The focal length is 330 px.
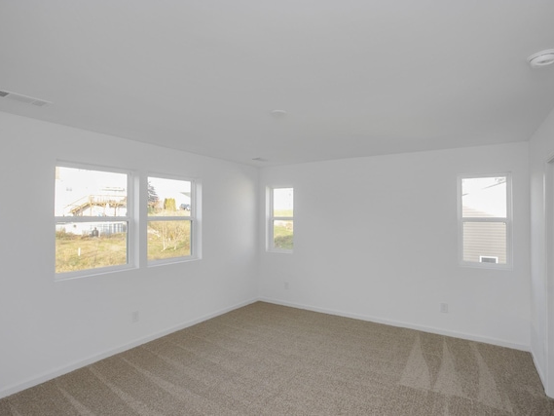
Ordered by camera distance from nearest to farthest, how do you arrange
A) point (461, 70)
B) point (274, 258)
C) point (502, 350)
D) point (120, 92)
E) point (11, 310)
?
1. point (461, 70)
2. point (120, 92)
3. point (11, 310)
4. point (502, 350)
5. point (274, 258)

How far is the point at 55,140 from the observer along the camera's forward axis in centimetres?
323

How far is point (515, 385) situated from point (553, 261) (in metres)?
1.21

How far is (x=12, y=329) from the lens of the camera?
2.91m

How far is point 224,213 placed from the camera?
17.3 feet

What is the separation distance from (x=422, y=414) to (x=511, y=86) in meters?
2.53

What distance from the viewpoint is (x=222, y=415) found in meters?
2.57

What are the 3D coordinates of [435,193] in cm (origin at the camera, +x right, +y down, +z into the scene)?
(214, -20, 434)

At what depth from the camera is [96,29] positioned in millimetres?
1580

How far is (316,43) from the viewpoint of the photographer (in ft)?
5.48

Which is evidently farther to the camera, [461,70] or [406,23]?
[461,70]

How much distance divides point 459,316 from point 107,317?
426cm

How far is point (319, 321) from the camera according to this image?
4.84 metres

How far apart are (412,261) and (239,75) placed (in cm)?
359

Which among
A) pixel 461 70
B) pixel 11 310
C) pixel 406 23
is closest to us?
pixel 406 23

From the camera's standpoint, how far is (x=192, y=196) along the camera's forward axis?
4901mm

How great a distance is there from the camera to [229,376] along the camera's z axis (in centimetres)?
318

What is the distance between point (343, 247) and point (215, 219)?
6.72 feet

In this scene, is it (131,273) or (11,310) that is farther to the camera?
(131,273)

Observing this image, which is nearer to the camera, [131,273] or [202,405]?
[202,405]

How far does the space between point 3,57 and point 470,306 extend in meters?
5.03

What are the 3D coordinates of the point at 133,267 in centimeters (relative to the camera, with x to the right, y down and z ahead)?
(-175, 73, 401)

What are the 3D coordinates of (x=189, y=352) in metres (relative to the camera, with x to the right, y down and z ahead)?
(-1.00, 1.65, 3.74)
